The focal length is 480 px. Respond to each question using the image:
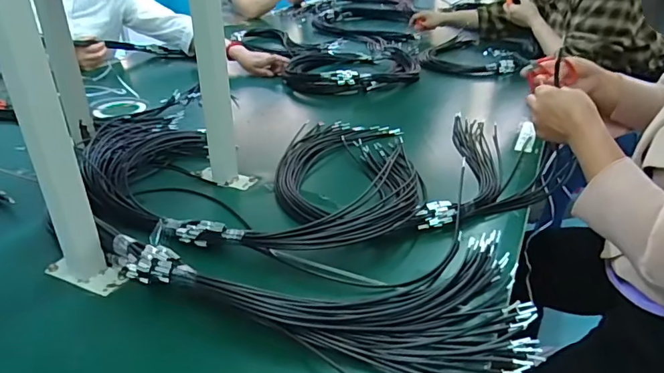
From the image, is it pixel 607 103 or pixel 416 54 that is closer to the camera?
pixel 607 103

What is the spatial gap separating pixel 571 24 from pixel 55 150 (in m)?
1.36

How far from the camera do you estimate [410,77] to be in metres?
1.35

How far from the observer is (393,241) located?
645 mm

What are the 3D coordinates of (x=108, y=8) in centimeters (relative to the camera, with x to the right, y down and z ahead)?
(-67.1, -53.6, 144.4)

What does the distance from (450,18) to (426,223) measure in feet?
4.51

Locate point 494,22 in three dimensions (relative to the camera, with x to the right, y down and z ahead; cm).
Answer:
(59.5, -60.0, 175.5)

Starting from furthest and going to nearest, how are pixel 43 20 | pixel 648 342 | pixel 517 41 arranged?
pixel 517 41
pixel 43 20
pixel 648 342

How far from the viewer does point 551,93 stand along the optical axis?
709 millimetres

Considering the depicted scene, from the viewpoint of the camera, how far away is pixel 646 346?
69.8 centimetres

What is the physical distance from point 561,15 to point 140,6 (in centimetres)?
124.7

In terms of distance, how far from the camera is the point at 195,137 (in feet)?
2.97

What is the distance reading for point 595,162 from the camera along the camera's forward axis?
652 millimetres

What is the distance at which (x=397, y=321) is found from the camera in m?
0.48

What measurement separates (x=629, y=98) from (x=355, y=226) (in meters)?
0.65

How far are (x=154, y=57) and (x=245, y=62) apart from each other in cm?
40.6

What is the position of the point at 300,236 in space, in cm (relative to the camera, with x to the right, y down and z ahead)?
(-3.8, 6.2, 58.5)

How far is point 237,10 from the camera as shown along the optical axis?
89.03 inches

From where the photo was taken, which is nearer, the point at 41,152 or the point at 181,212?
the point at 41,152

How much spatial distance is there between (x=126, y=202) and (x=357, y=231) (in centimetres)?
34.7

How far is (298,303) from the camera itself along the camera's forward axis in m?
0.47

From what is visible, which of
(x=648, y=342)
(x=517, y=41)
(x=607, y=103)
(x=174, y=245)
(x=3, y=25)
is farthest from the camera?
(x=517, y=41)

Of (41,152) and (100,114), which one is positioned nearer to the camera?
(41,152)
